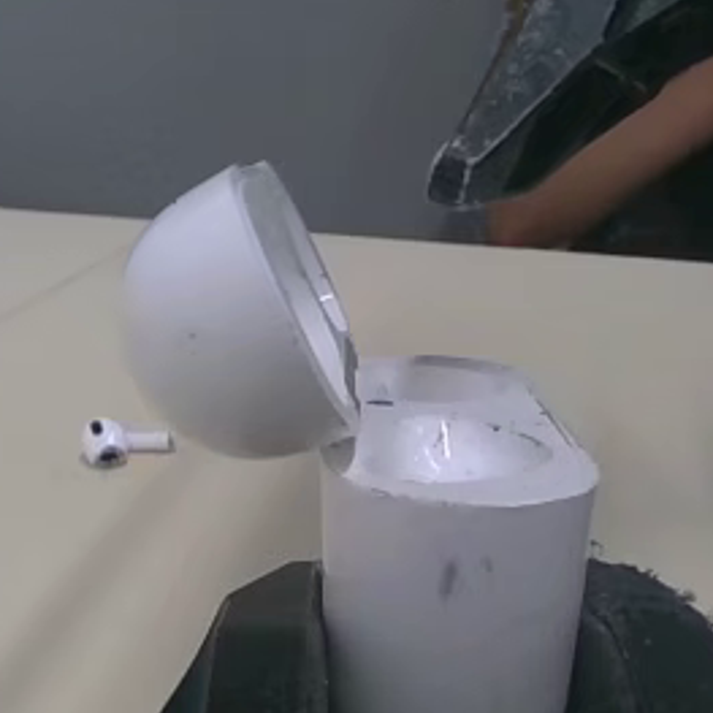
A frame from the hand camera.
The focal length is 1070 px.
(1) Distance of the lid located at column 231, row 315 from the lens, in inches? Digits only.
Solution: 2.9
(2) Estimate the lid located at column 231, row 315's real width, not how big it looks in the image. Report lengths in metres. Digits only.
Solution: 0.016
